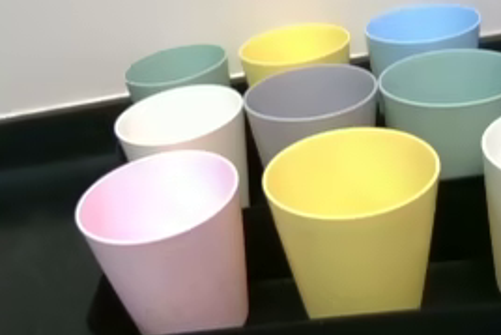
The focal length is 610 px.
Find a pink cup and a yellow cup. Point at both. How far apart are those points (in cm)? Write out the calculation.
Pink cup: at (157, 210), depth ≈ 31.6 cm
Yellow cup: at (352, 178), depth ≈ 30.9 cm
Gap across the image ≈ 10.1 cm
Depth gap = 31.6 - 30.9 = 0.7 cm
Straight-line distance = √(gap across the image² + depth gap²) = √(10.1² + 0.7²) = 10.1 cm
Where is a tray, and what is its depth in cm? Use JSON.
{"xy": [472, 330], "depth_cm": 26.6}
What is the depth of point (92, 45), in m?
0.517
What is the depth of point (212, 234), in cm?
26.6
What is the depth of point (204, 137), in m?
0.329
